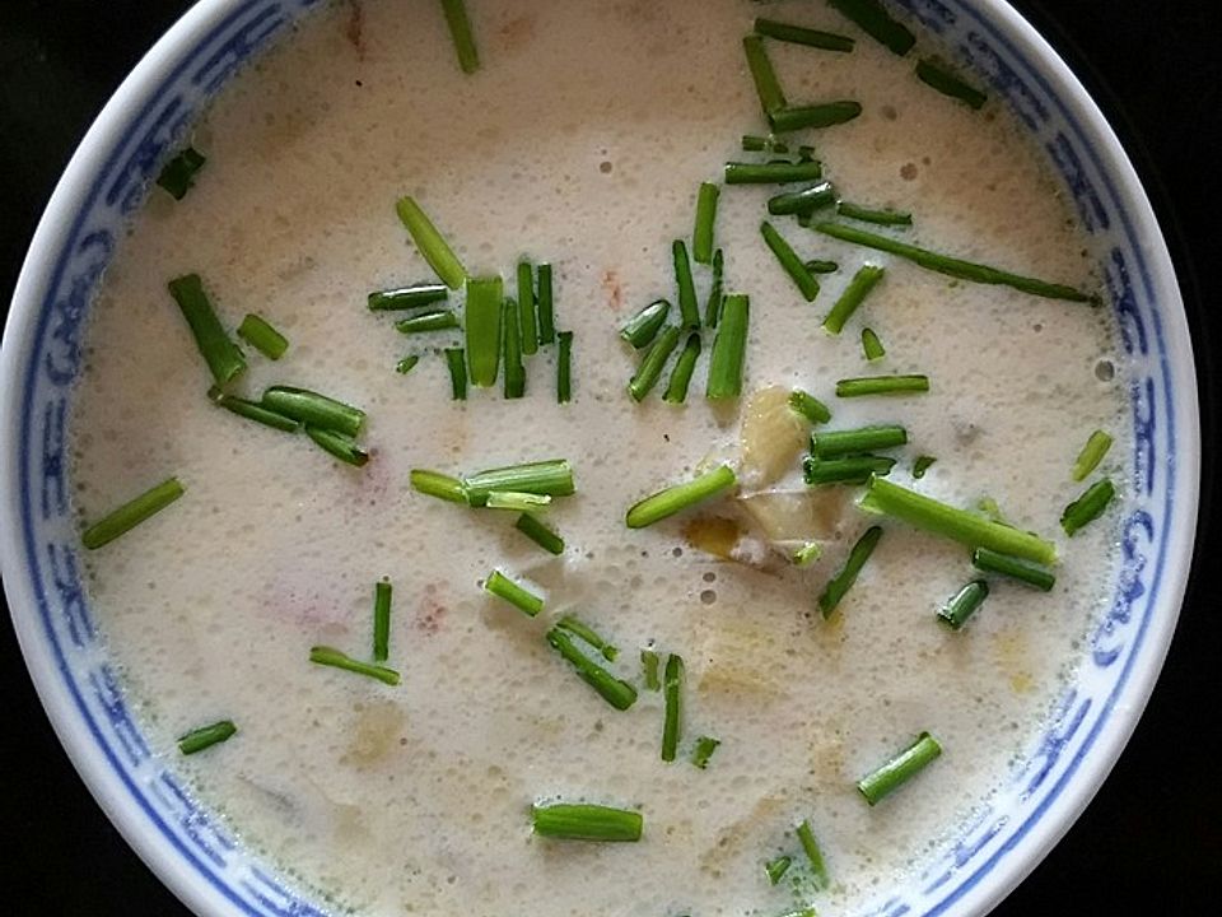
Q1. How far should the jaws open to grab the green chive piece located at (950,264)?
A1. 0.2 cm

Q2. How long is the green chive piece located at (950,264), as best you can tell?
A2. 3.6 cm

